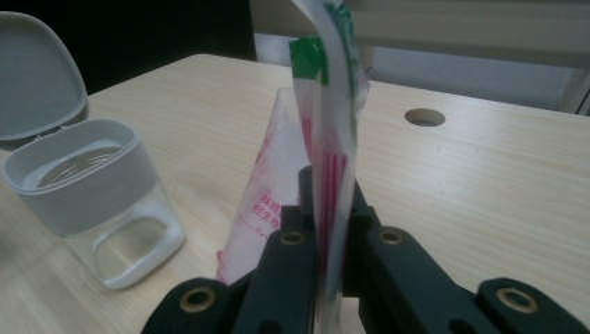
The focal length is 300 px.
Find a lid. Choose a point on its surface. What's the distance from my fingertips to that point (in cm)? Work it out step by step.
Where the fingertips would meet: at (318, 184), depth ≈ 11.2 cm
Lid: at (43, 96), depth ≈ 21.2 cm
Forward = object depth - fingertip depth = 21.2 - 11.2 = 10.0 cm
Right of the fingertips ≈ -18.6 cm
Down from the fingertips ≈ -5.6 cm
Distance = √(forward² + right² + down²) = √(10.0² + (-18.6)² + (-5.6)²) = 21.8 cm
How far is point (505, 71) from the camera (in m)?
1.942
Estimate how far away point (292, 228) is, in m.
0.076
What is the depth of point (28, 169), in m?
0.197
